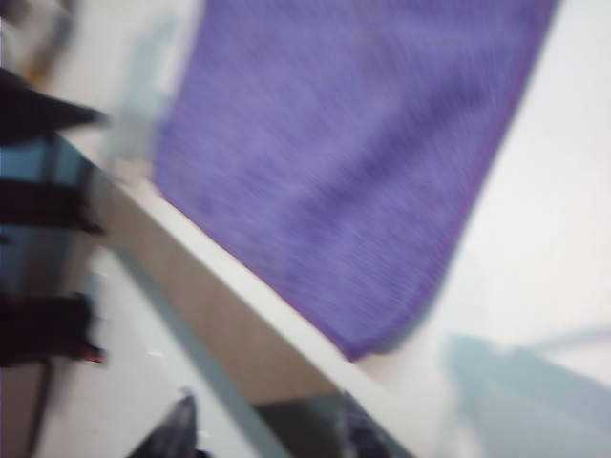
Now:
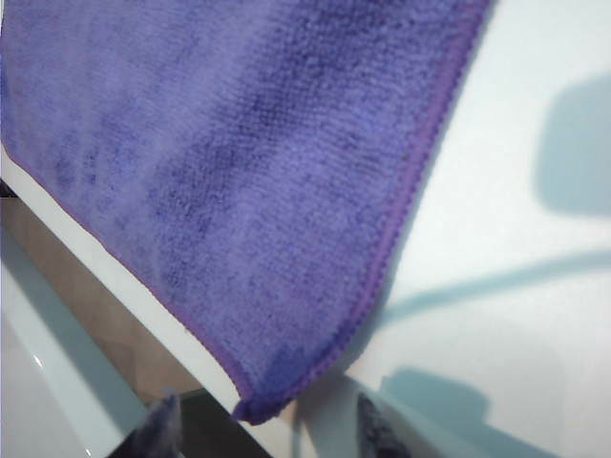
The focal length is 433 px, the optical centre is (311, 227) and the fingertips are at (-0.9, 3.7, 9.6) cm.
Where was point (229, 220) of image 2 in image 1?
[337, 236]
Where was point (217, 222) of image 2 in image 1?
[328, 238]
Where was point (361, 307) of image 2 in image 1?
[426, 288]
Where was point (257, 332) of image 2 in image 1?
[350, 311]
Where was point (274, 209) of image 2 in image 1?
[369, 228]
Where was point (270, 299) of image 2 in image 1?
[362, 288]
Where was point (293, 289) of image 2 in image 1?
[379, 280]
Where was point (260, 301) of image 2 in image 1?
[354, 290]
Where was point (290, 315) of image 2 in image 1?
[376, 297]
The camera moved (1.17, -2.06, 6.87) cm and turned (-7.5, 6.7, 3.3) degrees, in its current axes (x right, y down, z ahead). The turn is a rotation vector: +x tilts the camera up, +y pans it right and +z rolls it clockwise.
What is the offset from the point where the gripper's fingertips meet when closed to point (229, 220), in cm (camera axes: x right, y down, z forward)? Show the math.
In image 1: (337, 236)
Lens distortion: small
Corrected for the turn = (337, 236) rotated by (7.5, -6.7, -3.3) degrees = (285, 179)
Parallax in x = 285 - 229 = 56 px
Pixels from centre = 285 - 311 = -26 px
Depth = (focal length × move right - pixels from centre × move ahead) / parallax = (433 × 1.17 - (-26) × 6.87) / 56 = (506.61 - (-178.62)) / 56 = 685.23 / 56 = 12.2 cm
Right of the camera = (x - centre x) × depth / focal length = (229 - 311) × 12.2 / 433 = -2.3 cm
Down from the camera = (y - centre y) × depth / focal length = (220 - 227) × 12.2 / 433 = -0.2 cm
From the fingertips = (right, down, depth) - fingertips = (-2.3, -0.2, 12.2) - (-0.9, 3.7, 9.6) = (-1.4, -3.9, 2.6) cm
Would closing now pinch that exact spot? no
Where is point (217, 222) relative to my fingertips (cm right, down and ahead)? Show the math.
In image 1: (328, 238)
Lens distortion: small
Corrected for the turn = (328, 238) rotated by (7.5, -6.7, -3.3) degrees = (276, 182)
Parallax in x = 276 - 217 = 59 px
Pixels from centre = 276 - 311 = -35 px
Depth = (focal length × move right - pixels from centre × move ahead) / parallax = (433 × 1.17 - (-35) × 6.87) / 59 = (506.61 - (-240.45)) / 59 = 747.06 / 59 = 12.7 cm
Right of the camera = (x - centre x) × depth / focal length = (217 - 311) × 12.7 / 433 = -2.8 cm
Down from the camera = (y - centre y) × depth / focal length = (222 - 227) × 12.7 / 433 = -0.1 cm
From the fingertips = (right, down, depth) - fingertips = (-2.8, -0.1, 12.7) - (-0.9, 3.7, 9.6) = (-1.9, -3.8, 3.1) cm
Would closing now pinch that exact spot? no
